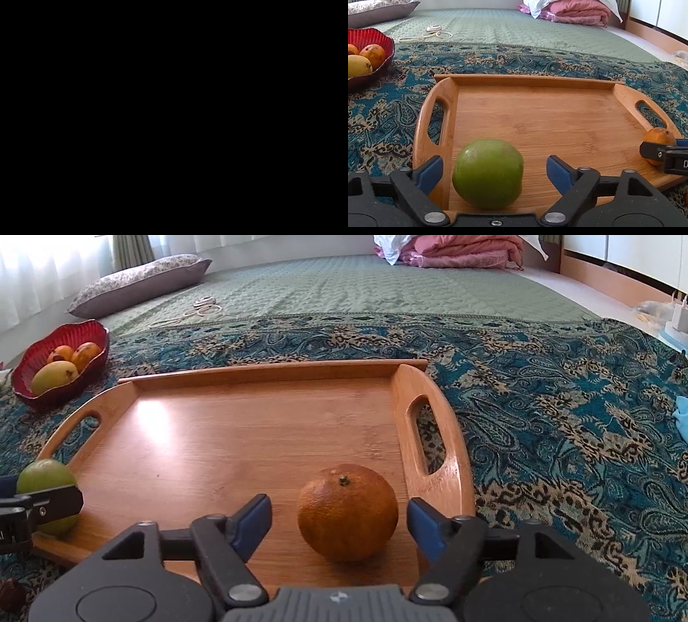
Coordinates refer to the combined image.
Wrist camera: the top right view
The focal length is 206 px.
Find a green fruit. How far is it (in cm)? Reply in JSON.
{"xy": [487, 173], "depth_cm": 13.6}
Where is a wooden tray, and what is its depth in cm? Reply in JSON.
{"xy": [541, 111], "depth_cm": 29.2}
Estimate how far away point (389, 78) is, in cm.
37.0
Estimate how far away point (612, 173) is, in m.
0.198
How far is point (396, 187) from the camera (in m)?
0.079
